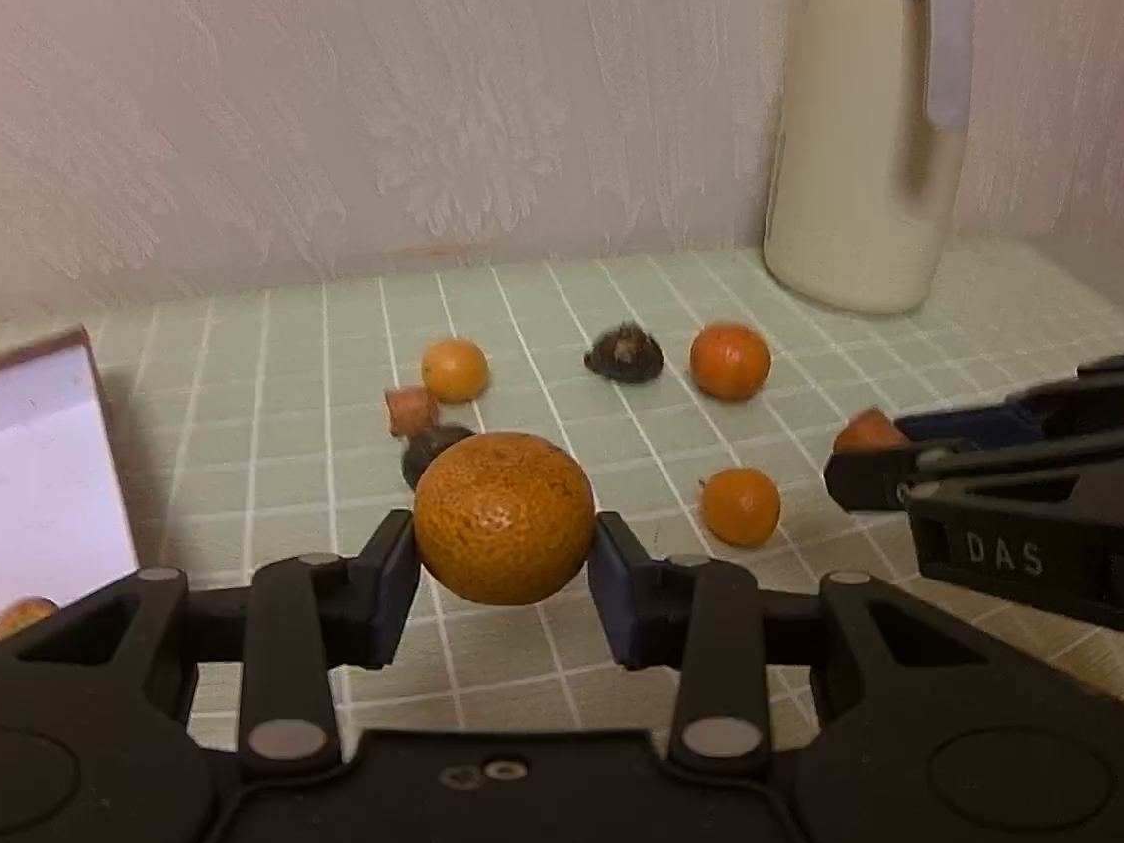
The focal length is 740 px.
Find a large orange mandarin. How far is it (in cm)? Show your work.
Pixel: (505, 514)
Endpoints: (414, 518), (593, 518)
Span in pixels = 593 − 414 = 179 px
Real span ≈ 3.5 cm
Distance = focal length × real span / span in pixels = 740 × 3.5 / 179 = 14.5 cm
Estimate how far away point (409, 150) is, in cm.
47.9
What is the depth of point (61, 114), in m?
0.402
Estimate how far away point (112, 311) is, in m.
0.451
